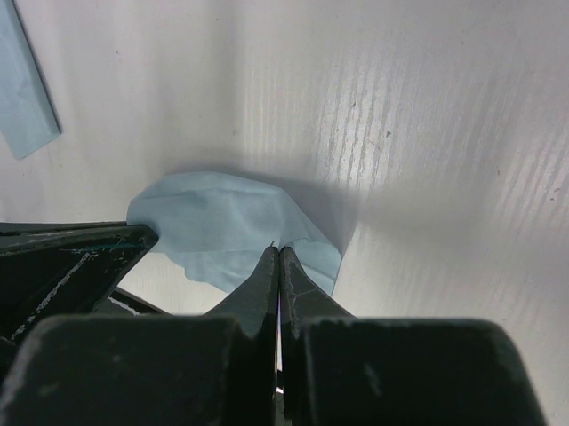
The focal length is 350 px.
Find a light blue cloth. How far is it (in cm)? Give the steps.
Position in the image: (216, 221)
Edges: (129, 209), (339, 260)
Size in pixels = √((339 − 129)² + (260 − 209)²) = 216 px
Actual size ≈ 12.7 cm
Depth = focal length × actual size / size in pixels = 350 × 12.7 / 216 = 20.6 cm
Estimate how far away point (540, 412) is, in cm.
3.0
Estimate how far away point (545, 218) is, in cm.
13.1
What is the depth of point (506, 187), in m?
0.135
